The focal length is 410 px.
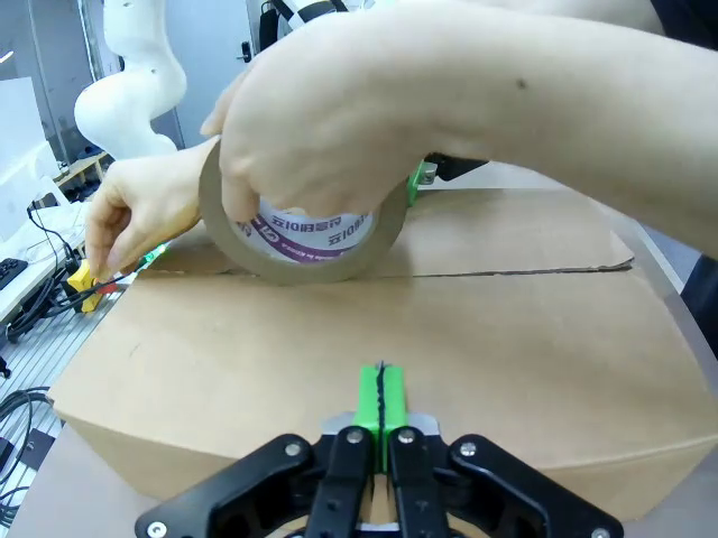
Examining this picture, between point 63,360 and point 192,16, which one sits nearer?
point 63,360

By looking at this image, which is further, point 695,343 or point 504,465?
point 695,343

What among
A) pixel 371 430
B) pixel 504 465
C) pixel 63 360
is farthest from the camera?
pixel 63 360

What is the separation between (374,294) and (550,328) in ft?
0.327

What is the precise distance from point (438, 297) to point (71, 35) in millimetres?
3776

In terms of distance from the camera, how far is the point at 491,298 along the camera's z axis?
0.215 metres

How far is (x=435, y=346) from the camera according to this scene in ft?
0.626

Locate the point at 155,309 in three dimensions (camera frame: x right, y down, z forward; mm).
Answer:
(-131, 20, 235)

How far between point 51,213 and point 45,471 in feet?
3.395

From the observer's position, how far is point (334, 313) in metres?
0.219

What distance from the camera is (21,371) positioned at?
53.9 cm

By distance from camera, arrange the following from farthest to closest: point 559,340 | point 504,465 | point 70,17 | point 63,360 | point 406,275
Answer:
point 70,17 > point 63,360 > point 406,275 > point 559,340 > point 504,465

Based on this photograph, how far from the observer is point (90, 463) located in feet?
0.823

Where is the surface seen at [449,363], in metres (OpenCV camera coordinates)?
(0.042, 0.039, 0.181)

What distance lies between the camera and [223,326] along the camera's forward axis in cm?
21.8

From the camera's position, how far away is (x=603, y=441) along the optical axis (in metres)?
0.135

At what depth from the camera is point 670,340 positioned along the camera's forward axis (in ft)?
0.557

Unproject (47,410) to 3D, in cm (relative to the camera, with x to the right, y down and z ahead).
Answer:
(-48.2, 20.4, 46.2)

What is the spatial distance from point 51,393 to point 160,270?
0.124m

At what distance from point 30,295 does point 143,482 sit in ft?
2.478

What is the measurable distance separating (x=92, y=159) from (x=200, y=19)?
1.727 meters

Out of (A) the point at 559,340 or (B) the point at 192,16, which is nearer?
(A) the point at 559,340

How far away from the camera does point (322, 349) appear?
197 millimetres
